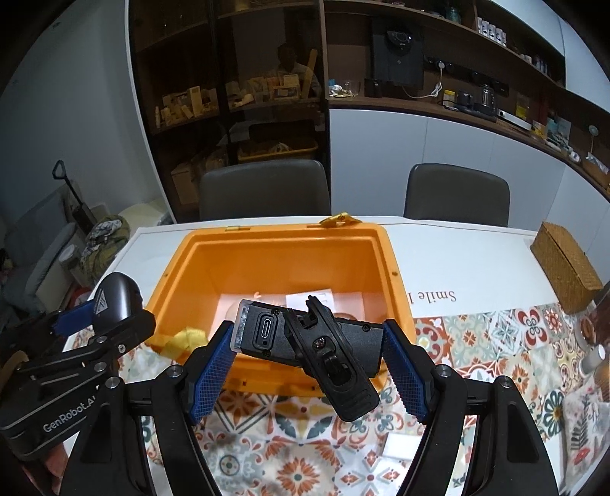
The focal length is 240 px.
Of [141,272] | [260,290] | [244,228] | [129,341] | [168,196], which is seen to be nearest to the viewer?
[129,341]

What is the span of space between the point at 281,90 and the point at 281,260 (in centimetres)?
88.2

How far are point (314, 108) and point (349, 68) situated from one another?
1.513ft

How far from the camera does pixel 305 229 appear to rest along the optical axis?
31.7 centimetres

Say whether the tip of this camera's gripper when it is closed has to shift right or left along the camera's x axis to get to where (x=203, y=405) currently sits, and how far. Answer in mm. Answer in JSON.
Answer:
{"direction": "left", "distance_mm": 36}

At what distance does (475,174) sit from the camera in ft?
1.673

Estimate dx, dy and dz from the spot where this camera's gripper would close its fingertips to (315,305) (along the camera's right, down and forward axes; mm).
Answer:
(2, -21, -41)

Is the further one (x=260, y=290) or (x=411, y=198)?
(x=411, y=198)

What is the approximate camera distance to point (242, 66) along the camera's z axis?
0.849 metres

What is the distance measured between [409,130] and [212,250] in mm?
842

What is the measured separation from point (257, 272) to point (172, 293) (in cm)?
14.1

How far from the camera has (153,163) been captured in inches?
35.29

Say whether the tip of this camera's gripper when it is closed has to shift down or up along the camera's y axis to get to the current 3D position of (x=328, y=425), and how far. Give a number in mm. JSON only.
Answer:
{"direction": "down", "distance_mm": 177}

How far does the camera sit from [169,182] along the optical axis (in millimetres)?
1033

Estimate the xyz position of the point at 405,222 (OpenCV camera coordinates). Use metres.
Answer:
(0.246, -0.103, 0.556)

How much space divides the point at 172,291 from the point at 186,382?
9.58 inches

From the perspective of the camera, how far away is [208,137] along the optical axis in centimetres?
126.6

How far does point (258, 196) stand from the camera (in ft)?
2.072

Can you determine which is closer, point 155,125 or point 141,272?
point 141,272

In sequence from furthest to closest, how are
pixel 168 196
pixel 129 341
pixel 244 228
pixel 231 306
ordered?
pixel 168 196
pixel 231 306
pixel 244 228
pixel 129 341

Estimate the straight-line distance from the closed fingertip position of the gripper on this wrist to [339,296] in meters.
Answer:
0.270

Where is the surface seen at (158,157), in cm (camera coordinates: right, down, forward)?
(-74.6, -52.2, 90.8)

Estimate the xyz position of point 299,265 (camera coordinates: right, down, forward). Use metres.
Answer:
(-0.014, 0.004, 0.355)

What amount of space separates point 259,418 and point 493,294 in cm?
48.7

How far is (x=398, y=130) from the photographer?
0.756 m

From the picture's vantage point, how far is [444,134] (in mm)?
742

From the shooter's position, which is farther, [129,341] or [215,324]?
[215,324]
